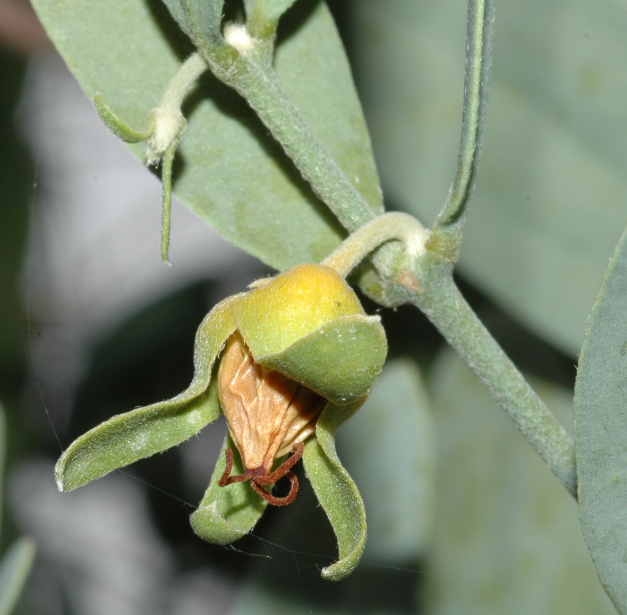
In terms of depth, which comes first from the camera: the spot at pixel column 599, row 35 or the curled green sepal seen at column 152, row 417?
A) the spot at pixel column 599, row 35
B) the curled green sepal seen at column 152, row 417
B
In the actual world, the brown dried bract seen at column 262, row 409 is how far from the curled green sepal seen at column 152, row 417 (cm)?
0.7 centimetres
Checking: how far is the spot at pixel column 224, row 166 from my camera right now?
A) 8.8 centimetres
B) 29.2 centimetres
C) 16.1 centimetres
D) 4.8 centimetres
A
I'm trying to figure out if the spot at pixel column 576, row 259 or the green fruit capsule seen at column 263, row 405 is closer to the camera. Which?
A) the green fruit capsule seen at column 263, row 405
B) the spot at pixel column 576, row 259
A
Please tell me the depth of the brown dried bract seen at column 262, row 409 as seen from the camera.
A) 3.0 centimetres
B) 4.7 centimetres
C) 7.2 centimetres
C
